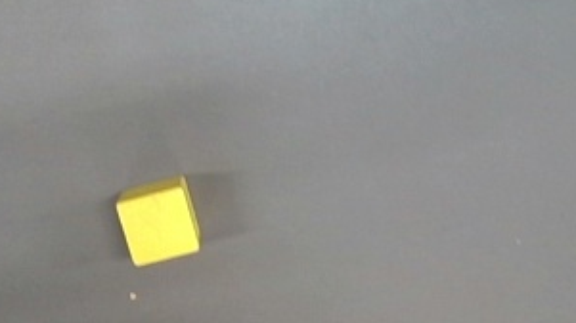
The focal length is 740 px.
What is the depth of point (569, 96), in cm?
56.4
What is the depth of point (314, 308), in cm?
60.9
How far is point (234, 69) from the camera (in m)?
0.556
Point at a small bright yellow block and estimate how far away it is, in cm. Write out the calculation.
Location: (157, 213)
Opposite edges: (149, 186), (169, 259)
Apparent span = √((169 − 149)² + (259 − 186)²) = 76 px
True span ≈ 5.5 cm
Distance = focal length × true span / apparent span = 740 × 5.5 / 76 = 53.6 cm
